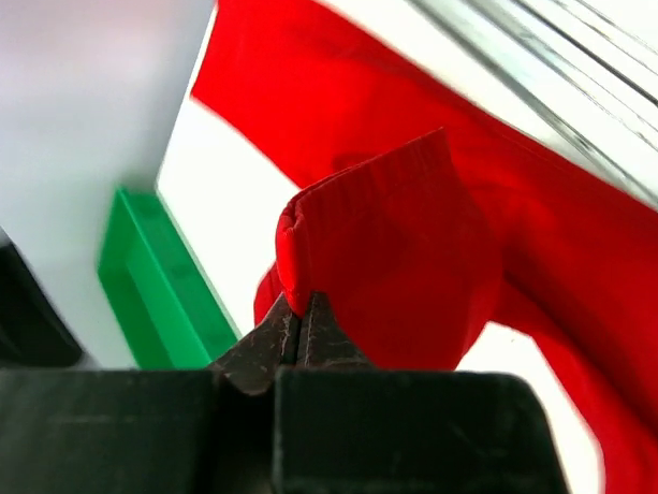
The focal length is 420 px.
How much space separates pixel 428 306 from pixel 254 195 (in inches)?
14.76

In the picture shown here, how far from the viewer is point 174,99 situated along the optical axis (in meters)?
0.646

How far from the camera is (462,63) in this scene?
13.25 inches

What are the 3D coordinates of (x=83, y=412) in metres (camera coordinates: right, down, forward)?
(-0.019, 0.013, 0.031)

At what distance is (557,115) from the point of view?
300 mm

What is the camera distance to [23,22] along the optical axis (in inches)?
18.51

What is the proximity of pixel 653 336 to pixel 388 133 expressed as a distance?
0.810 feet

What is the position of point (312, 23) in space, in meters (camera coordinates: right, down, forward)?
(-0.016, -0.225, 0.424)

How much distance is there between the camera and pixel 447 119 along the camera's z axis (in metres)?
0.340

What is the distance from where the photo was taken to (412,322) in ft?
0.616

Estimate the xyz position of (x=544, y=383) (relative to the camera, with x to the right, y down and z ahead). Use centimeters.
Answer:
(16.9, 10.7, 32.7)

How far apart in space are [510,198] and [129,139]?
0.583 m

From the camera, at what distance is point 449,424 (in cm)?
3.1

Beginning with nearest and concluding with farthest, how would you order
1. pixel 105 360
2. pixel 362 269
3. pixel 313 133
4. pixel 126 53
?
1. pixel 362 269
2. pixel 313 133
3. pixel 126 53
4. pixel 105 360

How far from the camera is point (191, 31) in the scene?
57.7 centimetres

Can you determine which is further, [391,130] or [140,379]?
[391,130]

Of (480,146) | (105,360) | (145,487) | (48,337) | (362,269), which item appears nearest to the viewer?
(145,487)

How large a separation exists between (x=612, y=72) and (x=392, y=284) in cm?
22.4

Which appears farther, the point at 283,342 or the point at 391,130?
the point at 391,130

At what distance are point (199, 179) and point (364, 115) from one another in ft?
1.037

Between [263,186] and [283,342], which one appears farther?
[263,186]

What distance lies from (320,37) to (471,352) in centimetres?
33.2

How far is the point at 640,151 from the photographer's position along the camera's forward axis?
271mm
